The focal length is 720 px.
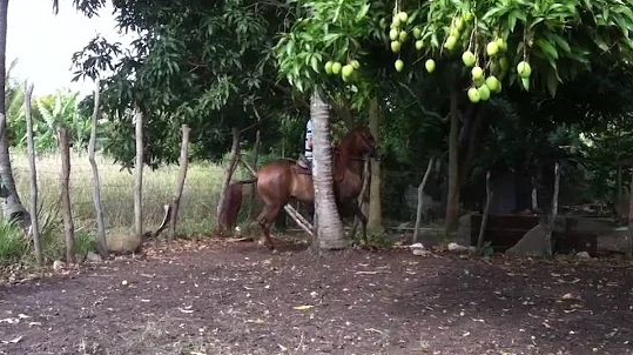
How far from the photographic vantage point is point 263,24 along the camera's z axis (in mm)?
8289

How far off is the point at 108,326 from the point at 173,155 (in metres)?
5.99

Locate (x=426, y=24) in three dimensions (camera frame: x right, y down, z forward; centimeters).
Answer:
(53, -74, 342)

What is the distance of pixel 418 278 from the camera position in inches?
244

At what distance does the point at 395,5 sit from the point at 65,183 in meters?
4.37

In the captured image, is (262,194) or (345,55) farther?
(262,194)

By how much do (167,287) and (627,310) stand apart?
3.66 m

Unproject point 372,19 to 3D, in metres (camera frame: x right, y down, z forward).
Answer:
(0.30, -0.83, 3.75)

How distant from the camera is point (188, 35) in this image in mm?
8521

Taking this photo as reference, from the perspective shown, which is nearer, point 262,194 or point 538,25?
point 538,25

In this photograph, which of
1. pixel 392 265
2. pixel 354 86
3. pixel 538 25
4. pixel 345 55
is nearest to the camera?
pixel 538 25

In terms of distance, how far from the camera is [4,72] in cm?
921

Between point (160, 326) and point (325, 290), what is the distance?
1443 millimetres

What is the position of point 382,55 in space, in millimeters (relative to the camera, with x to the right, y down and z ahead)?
(408, -754, 4411)

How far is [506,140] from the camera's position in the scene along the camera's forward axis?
13865 mm

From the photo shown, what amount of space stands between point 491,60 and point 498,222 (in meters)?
6.82

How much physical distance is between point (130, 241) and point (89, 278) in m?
1.38

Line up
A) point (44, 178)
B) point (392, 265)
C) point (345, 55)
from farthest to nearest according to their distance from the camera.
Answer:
point (44, 178) → point (392, 265) → point (345, 55)

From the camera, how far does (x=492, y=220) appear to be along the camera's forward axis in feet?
31.9

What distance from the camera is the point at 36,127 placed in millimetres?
17993

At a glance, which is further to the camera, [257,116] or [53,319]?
[257,116]

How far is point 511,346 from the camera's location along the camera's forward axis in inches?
175

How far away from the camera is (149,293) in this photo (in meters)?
5.92
